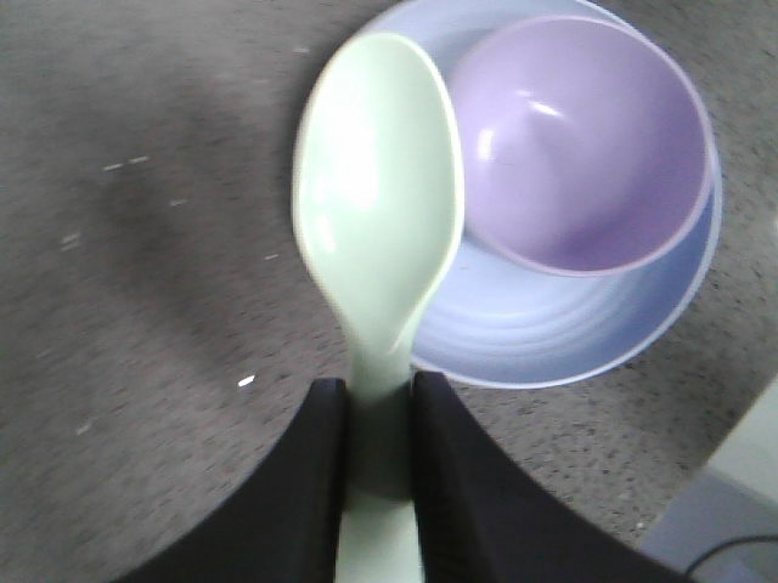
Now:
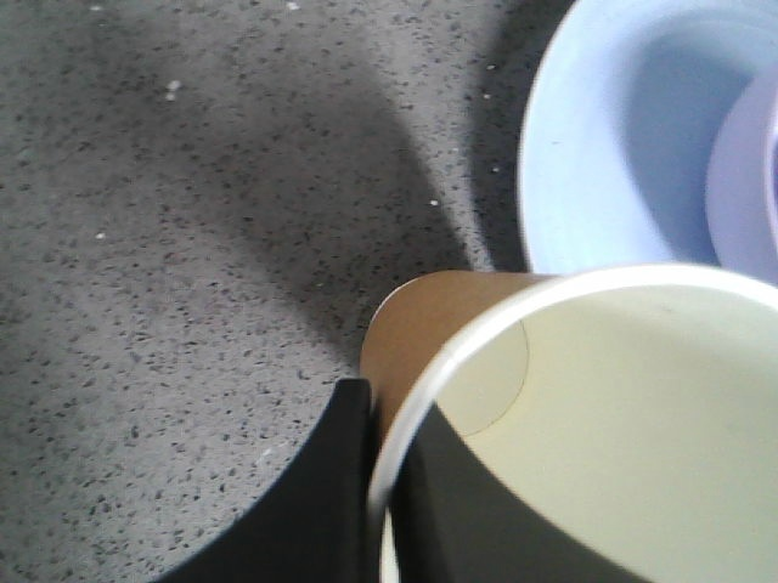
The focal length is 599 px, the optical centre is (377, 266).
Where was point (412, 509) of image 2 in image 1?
on the gripper
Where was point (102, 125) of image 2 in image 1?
[26, 272]
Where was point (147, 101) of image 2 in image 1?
[51, 247]
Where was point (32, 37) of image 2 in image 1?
out of view
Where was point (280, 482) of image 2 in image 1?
on the gripper
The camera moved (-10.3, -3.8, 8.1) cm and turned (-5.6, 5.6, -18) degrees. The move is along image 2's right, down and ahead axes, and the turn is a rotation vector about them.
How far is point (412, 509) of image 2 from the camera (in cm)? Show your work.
Same point in image 1: it moves with the camera, so can't triangulate
Estimated depth ≈ 7.5 cm
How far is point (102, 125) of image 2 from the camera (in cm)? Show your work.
Same point in image 1: (26, 272)
Lens distortion: small
With the camera's turn undone = (26, 272) rotated by (5.6, -5.6, 18) degrees = (-36, 85)
Disparity in x = -36 − 102 = -138 px
Pixels from centre = -36 − 377 = -413 px
Depth = (focal length × move right − pixels from centre × move ahead) ÷ disparity = (599 × (-10.3) − (-413) × 8.1) ÷ (-138) = (-6169.7 − (-3345.3)) ÷ (-138) = -2824.4 ÷ (-138) = 20.5 cm
